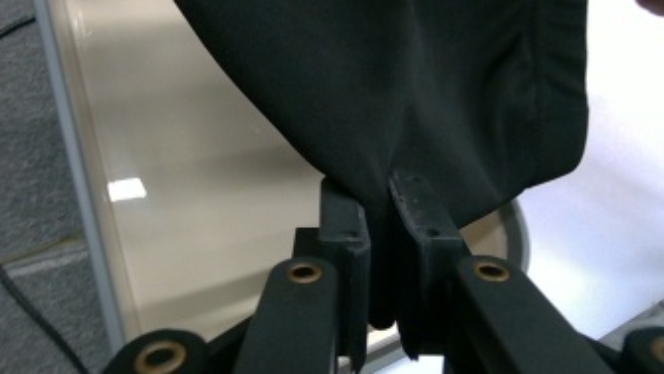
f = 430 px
Tell me the distance from the camera to the cloth near <389, 56>. Round it.
approx. 14 centimetres
How far is pixel <246, 80> from where the picture was taken? Round it.
approx. 9 centimetres
Guess how far pixel <506, 262> is from the lens. Round it.
approx. 7 centimetres
